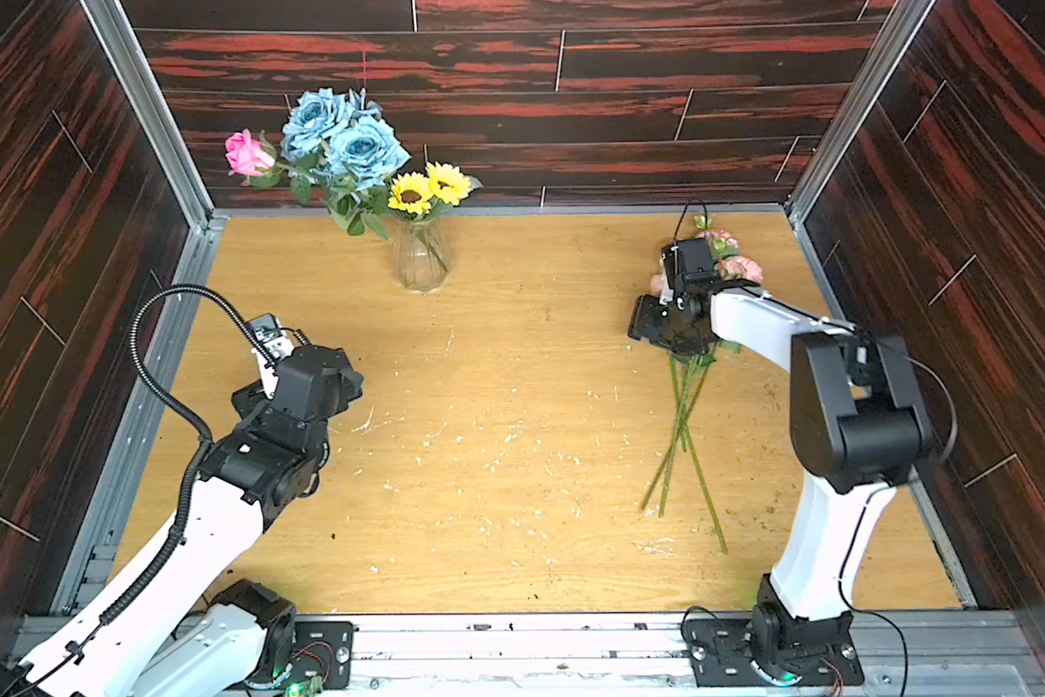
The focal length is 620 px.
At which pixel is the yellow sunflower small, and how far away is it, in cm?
(449, 183), 96.0 cm
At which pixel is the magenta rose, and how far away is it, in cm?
(246, 155), 74.4 cm
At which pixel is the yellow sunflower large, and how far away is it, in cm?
(409, 192), 97.4 cm
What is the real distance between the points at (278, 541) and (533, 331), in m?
0.499
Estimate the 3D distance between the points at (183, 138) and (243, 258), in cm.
24.0
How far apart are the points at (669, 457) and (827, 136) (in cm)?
65.2
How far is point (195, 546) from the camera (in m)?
0.495
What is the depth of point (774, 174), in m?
1.200
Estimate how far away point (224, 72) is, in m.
1.005
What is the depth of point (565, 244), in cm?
117.3
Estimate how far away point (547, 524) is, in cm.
86.1
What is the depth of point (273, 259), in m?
1.149
